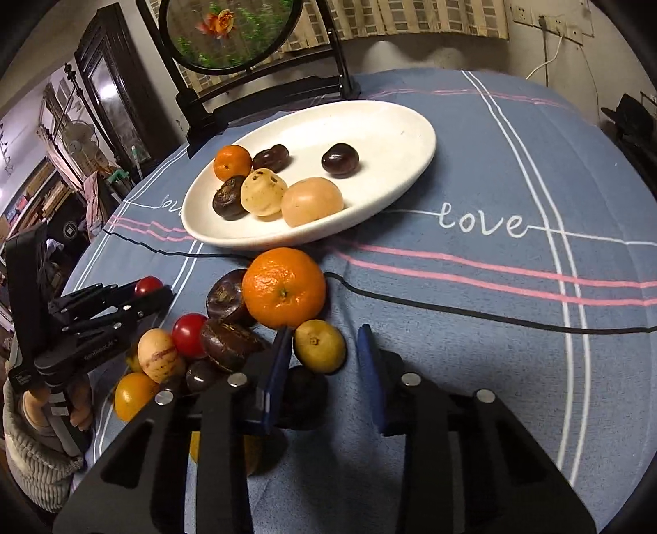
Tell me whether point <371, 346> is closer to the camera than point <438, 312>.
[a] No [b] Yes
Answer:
b
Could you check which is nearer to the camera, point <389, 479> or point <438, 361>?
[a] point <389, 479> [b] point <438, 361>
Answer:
a
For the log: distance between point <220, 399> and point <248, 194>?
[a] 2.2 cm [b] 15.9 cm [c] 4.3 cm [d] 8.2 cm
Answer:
b
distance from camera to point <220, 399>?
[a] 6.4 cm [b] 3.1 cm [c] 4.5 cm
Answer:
a
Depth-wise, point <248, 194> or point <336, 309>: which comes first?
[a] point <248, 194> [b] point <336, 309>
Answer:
b
